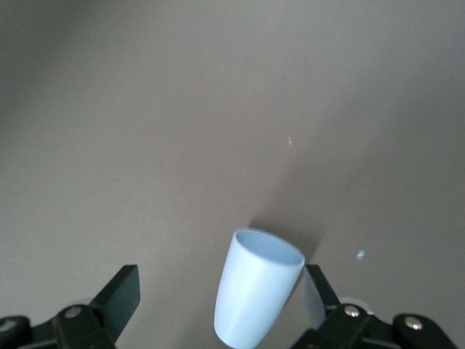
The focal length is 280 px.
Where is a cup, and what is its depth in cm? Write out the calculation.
Position in the image: (258, 294)
Edges: (221, 279), (285, 304)
Size in the image = √((285 - 221)² + (304 - 279)²) = 69 px
True size ≈ 6.6 cm
Distance from the camera = focal length × true size / size in the image = 280 × 6.6 / 69 = 26.8 cm
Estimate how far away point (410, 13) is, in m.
0.317
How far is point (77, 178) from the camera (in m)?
0.338
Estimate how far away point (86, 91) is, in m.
0.336
